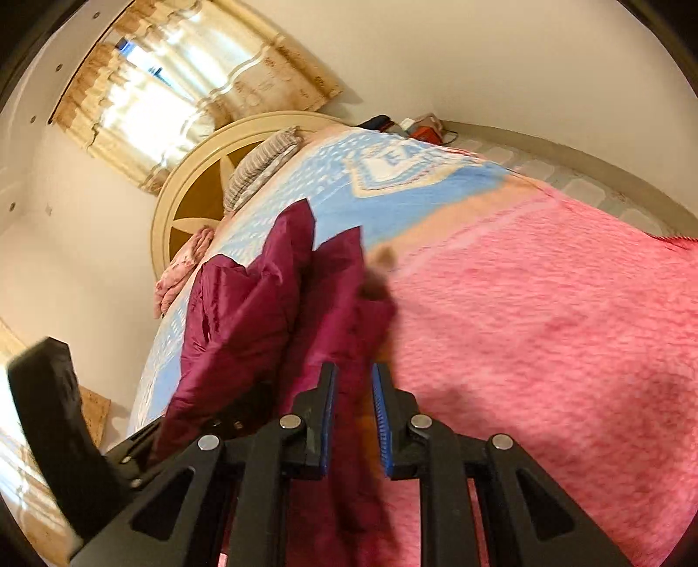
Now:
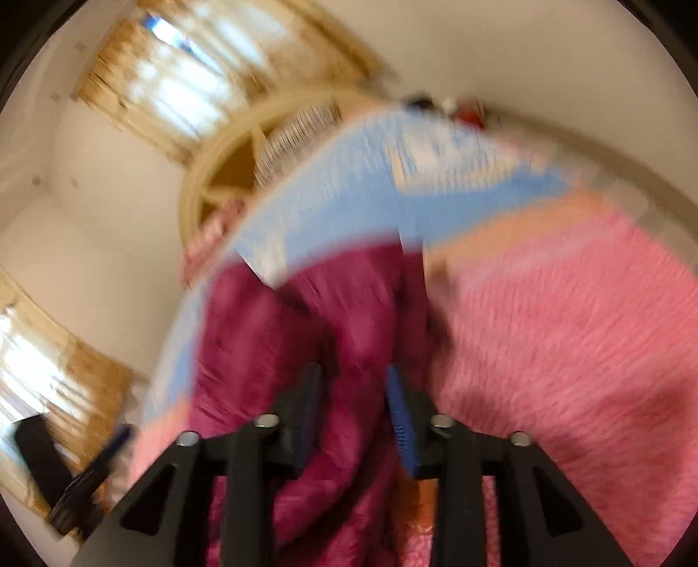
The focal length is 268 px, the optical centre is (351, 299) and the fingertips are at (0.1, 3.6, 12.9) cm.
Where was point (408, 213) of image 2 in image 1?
[365, 215]
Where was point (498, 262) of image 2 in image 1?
[439, 243]
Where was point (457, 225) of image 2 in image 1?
[408, 215]
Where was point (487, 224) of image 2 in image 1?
[431, 214]
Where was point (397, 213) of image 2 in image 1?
[355, 217]
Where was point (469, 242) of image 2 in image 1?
[414, 231]
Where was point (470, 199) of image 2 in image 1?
[420, 195]
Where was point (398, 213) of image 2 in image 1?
[356, 217]
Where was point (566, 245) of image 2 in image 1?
[503, 219]
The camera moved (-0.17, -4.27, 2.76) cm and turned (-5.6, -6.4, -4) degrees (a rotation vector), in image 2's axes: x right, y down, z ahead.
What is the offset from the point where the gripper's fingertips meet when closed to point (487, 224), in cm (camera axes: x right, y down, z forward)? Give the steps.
In image 1: (431, 214)
Lens distortion: large, but it has little effect on this depth
Without the rotation = (431, 214) rotated by (5.6, 6.4, 4) degrees = (476, 187)
Parallax in y = 187 - 224 = -37 px
Pixels from centre = 187 - 299 = -112 px
Depth = (focal length × move down - pixels from centre × move ahead) / parallax = (268 × (-4.27) - (-112) × 2.76) / (-37) = (-1144.36 - (-309.12)) / (-37) = -835.24 / (-37) = 22.6 cm
Right of the camera ≈ 13.0 cm
Down from the camera ≈ -7.1 cm
Offset = (right, down, depth) - fingertips = (13.0, -7.1, 22.6) - (0.1, 3.6, 12.9) = (12.9, -10.7, 9.7) cm
Between the fingers? no
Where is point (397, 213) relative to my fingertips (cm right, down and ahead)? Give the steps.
In image 1: (355, 217)
Lens distortion: small
Without the rotation = (355, 217) rotated by (5.6, 6.4, 4) degrees = (393, 188)
Parallax in y = 188 - 213 = -25 px
Pixels from centre = 188 - 299 = -111 px
Depth = (focal length × move down - pixels from centre × move ahead) / parallax = (268 × (-4.27) - (-111) × 2.76) / (-25) = (-1144.36 - (-306.36)) / (-25) = -838 / (-25) = 33.5 cm
Right of the camera ≈ 6.0 cm
Down from the camera ≈ -11.2 cm
Offset = (right, down, depth) - fingertips = (6.0, -11.2, 33.5) - (0.1, 3.6, 12.9) = (5.9, -14.8, 20.6) cm
Between the fingers? no
